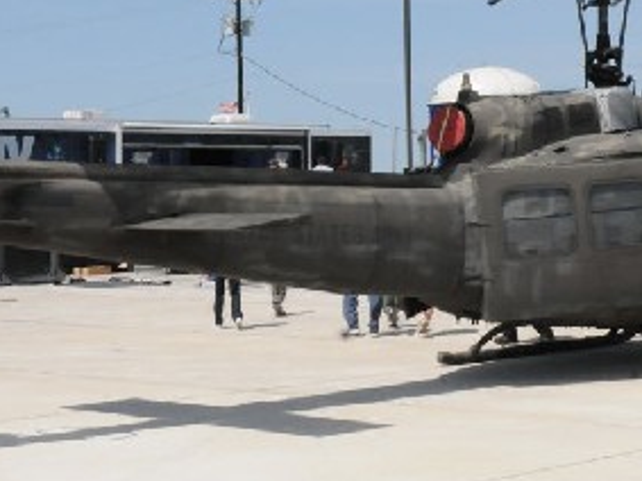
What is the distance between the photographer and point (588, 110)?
1428 cm

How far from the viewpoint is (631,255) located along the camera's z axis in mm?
13647

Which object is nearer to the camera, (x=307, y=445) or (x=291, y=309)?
(x=307, y=445)

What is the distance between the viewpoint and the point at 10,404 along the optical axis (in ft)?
43.5

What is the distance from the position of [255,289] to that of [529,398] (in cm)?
1692

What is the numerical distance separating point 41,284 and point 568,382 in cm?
1980

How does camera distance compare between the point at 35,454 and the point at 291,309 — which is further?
the point at 291,309

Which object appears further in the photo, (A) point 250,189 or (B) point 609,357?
(B) point 609,357

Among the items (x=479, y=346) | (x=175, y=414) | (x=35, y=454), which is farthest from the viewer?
(x=479, y=346)

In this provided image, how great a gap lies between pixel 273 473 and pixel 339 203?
3.75 m

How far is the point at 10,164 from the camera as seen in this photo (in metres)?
11.4

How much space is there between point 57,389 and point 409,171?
379 centimetres

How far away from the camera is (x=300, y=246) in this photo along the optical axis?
502 inches

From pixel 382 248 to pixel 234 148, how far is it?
22.9 meters

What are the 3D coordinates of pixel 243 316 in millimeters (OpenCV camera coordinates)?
(-1114, 1095, 22587)

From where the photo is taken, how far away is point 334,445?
1069cm

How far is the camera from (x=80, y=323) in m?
22.1

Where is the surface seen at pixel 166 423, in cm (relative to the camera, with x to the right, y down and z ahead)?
(-117, 138, 1192)

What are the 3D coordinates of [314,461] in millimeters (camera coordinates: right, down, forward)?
(-44, 1416, 10084)

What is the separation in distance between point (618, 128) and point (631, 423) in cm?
372

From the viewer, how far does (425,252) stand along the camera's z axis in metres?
13.3

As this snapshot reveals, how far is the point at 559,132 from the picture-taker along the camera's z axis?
46.4ft

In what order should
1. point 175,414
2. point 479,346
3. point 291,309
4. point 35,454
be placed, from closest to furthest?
1. point 35,454
2. point 175,414
3. point 479,346
4. point 291,309
